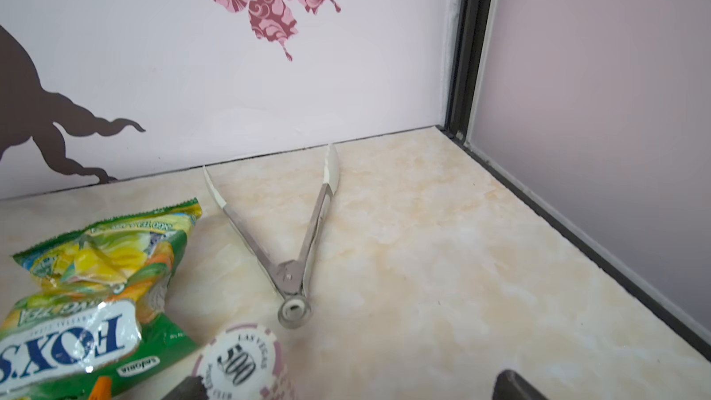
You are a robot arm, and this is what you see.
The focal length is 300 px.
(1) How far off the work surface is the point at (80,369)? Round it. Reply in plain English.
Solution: Relative to the work surface, the height of the point at (80,369) is 3 centimeters.
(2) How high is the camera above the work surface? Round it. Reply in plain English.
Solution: The lens's height over the work surface is 20 centimeters.
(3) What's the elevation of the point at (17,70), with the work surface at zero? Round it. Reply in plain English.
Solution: The point at (17,70) is 13 centimeters above the work surface.
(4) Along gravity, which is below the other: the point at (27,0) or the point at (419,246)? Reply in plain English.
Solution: The one that's lower is the point at (419,246).
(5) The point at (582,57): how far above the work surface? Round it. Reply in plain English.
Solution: Measured up from the work surface, the point at (582,57) is at 12 centimeters.
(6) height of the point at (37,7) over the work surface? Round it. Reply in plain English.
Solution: Relative to the work surface, the height of the point at (37,7) is 19 centimeters.
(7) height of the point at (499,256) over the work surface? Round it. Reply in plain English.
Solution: Measured up from the work surface, the point at (499,256) is at 0 centimeters.
